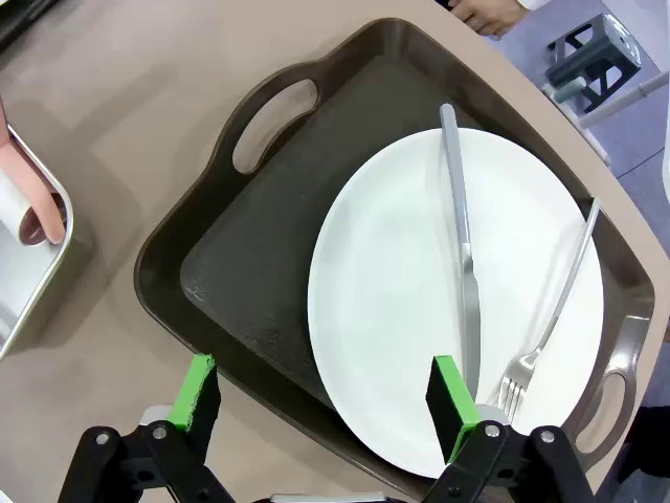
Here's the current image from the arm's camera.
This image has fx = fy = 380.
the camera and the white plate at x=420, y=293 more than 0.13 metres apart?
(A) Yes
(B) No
A
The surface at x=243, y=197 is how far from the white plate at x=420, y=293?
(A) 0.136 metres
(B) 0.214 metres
A
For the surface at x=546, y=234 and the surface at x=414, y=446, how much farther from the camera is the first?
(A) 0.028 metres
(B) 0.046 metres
B
